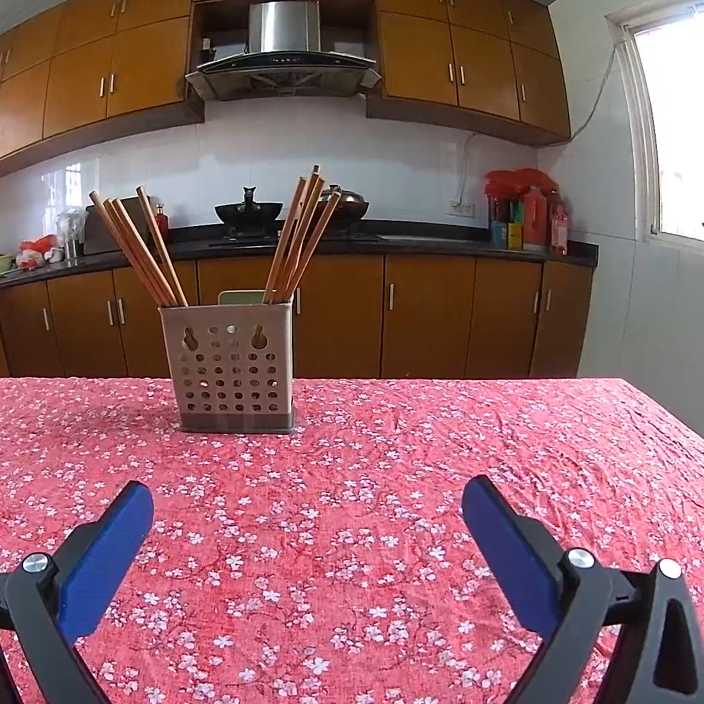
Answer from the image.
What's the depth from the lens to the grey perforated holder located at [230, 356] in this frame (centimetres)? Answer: Approximately 36.7cm.
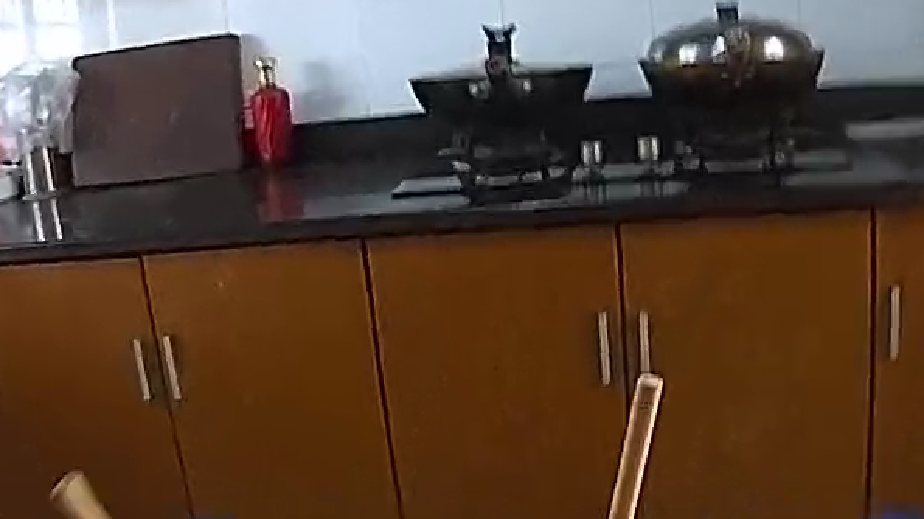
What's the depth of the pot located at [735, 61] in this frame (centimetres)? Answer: Approximately 150.4cm.
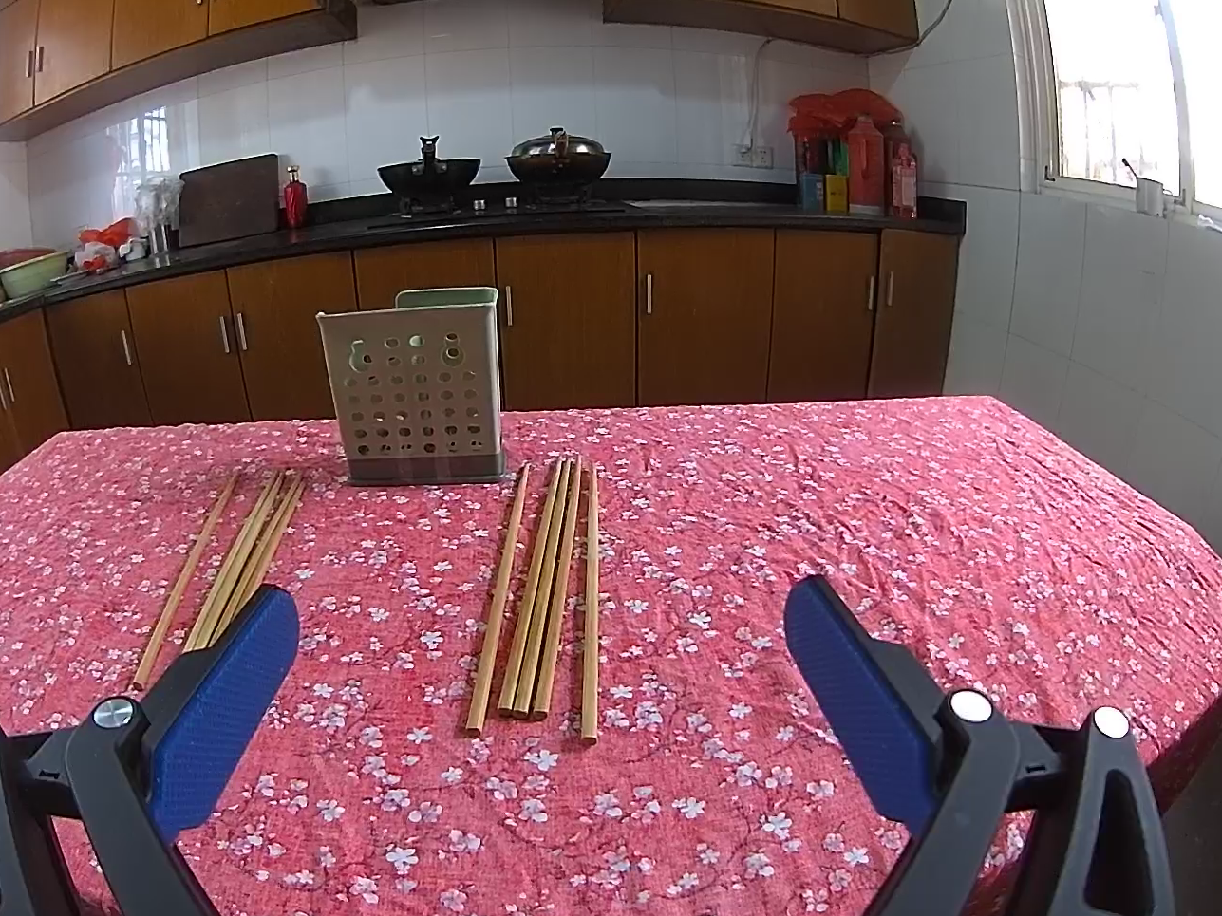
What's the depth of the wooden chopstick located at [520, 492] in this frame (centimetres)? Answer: Approximately 43.9cm.
